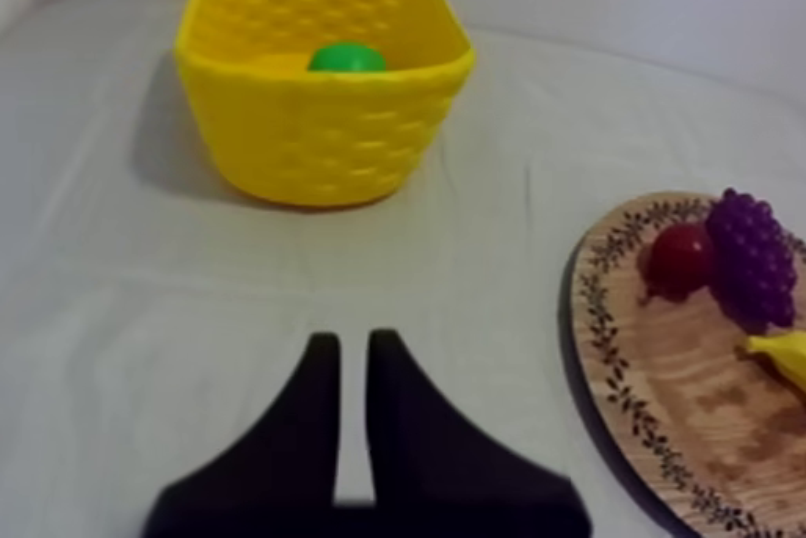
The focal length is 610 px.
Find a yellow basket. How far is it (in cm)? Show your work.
Position in the image: (320, 119)
Edge pixels: (179, 78), (468, 78)
Size in pixels = 468 - 179 = 289 px
Actual size ≈ 18.1 cm
Distance = focal length × actual size / size in pixels = 610 × 18.1 / 289 = 38.2 cm
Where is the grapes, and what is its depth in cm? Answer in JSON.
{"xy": [751, 254], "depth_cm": 37.6}
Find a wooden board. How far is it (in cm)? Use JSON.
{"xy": [697, 405], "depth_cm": 33.1}
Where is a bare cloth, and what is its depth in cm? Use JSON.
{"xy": [54, 294], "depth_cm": 36.7}
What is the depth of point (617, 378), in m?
0.337
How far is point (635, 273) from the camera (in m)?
0.405
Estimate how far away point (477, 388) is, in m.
0.342
